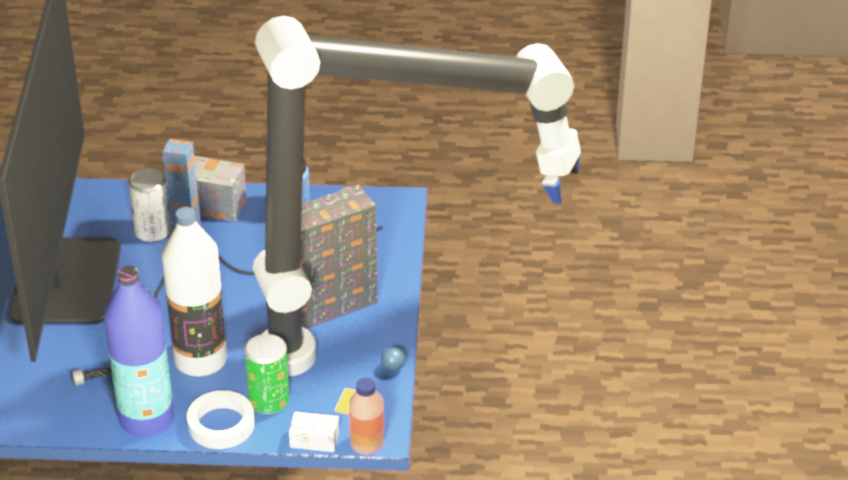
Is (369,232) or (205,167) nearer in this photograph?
(369,232)

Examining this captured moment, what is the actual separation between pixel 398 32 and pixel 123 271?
2365 mm

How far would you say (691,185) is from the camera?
460.3 centimetres

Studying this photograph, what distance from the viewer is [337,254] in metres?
3.144

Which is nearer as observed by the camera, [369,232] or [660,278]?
[369,232]

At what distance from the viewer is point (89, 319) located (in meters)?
3.215

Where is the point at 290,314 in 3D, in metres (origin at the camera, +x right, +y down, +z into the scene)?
(-0.216, 0.120, 3.062)

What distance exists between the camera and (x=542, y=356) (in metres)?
4.144

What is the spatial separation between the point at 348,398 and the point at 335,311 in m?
0.197

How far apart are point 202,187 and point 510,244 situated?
1202 mm

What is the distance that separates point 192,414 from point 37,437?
0.816 feet

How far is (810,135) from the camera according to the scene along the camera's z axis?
4.757m

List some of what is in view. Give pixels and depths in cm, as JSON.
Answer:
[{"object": "box", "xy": [180, 178], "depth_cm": 331.3}, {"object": "ball", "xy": [392, 359], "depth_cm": 310.7}]

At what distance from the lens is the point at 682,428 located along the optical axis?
156.63 inches

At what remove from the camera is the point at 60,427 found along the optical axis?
3.035 meters

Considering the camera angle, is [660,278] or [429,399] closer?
[429,399]

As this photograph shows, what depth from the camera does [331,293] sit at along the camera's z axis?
319.1 cm

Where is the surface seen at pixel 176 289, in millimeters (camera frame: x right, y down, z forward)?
(-393, 79, 3009)
